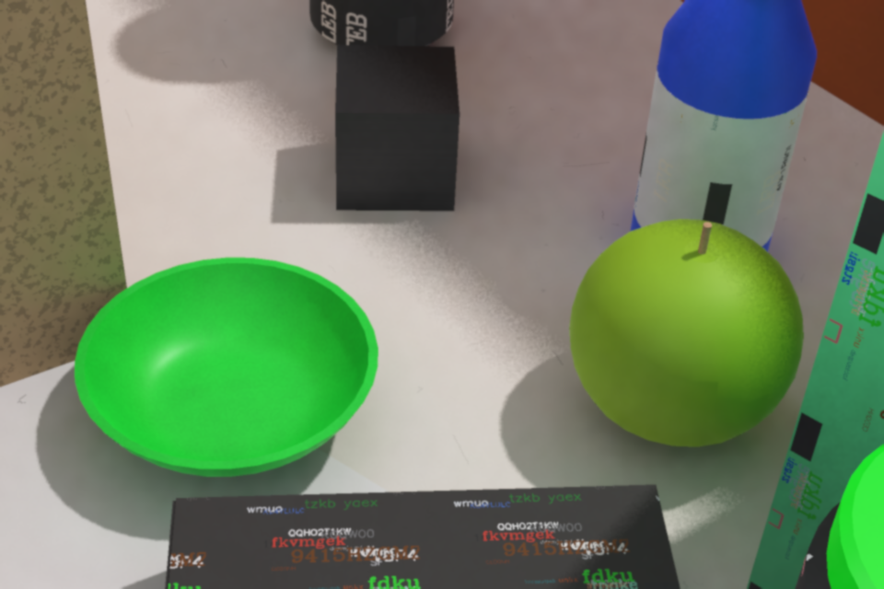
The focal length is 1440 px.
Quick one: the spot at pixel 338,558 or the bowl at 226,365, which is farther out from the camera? the bowl at 226,365
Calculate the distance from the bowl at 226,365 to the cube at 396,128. 0.108 m
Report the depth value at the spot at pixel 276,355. 0.468 m
